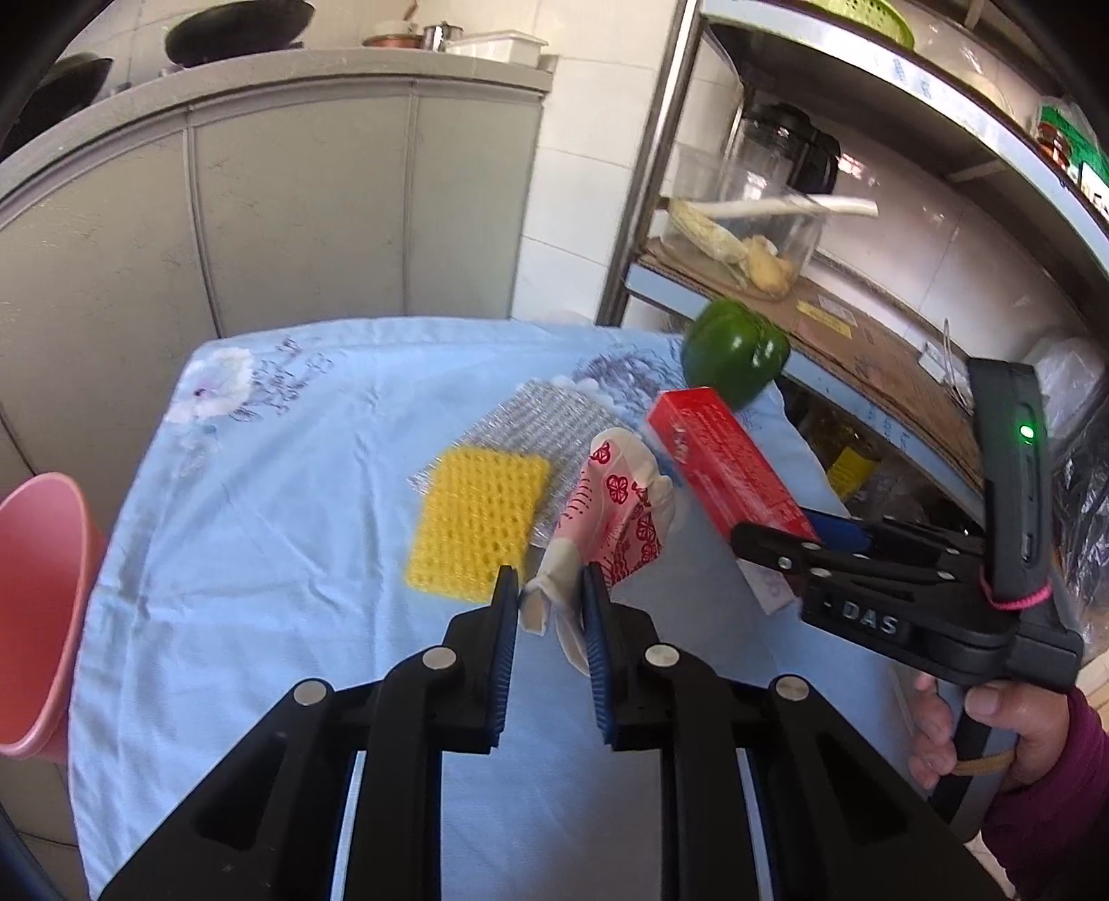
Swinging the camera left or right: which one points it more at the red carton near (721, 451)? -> Right.
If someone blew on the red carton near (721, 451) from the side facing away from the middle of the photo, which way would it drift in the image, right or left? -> Left.
